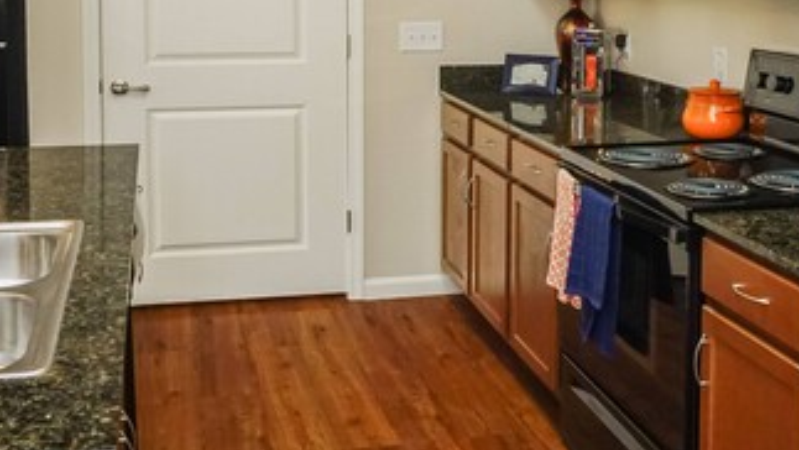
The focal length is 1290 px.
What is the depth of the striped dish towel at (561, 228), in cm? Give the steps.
Endpoints: (563, 168), (562, 302)
Physical size ~ 34.9 cm
Size in pixels = sqrt((563 - 562)**2 + (302 - 168)**2) = 134 px
Depth = focal length * physical size / size in pixels = 1290 * 34.9 / 134 = 336.0 cm
